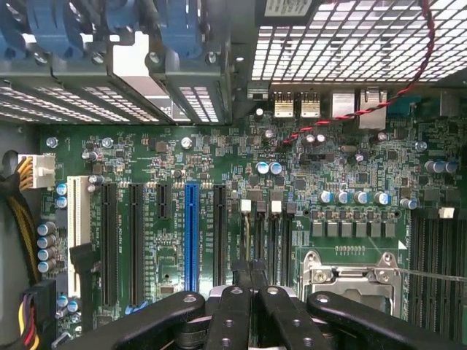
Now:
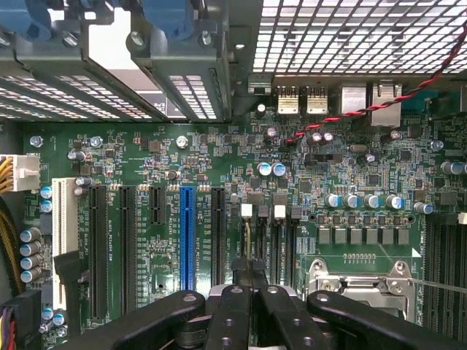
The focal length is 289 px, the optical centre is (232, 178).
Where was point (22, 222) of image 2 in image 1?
[39, 216]
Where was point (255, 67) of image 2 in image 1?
[253, 76]
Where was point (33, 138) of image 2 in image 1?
[49, 139]
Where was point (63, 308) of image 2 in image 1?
[78, 296]
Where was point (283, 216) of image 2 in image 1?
[279, 211]
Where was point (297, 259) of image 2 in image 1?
[292, 251]
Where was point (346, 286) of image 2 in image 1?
[338, 275]
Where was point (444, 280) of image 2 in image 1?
[427, 269]
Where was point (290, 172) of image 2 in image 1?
[286, 171]
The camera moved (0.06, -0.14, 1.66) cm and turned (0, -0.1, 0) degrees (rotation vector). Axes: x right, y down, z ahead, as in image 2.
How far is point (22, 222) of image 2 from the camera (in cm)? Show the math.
Same point in image 1: (39, 216)
Lens distortion: small
Without the rotation = (39, 216) rotated by (0, 0.1, 0) degrees = (40, 216)
Disparity in x = 40 - 22 = 18 px
Pixels from centre = 40 - 232 = -192 px
Depth = (focal length · move right - pixels from centre · move ahead) / disparity = (289 · 0.06 - (-192) · 1.66) / 18 = (17.34 - (-318.72)) / 18 = 336.06 / 18 = 18.7 cm
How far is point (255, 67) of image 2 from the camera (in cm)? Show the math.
Same point in image 1: (253, 76)
Lens distortion: small
Without the rotation = (253, 76) rotated by (0, 0.1, 0) degrees = (254, 76)
Disparity in y = 76 - 67 = 9 px, too small to triangulate
Depth ≈ 14.7 cm
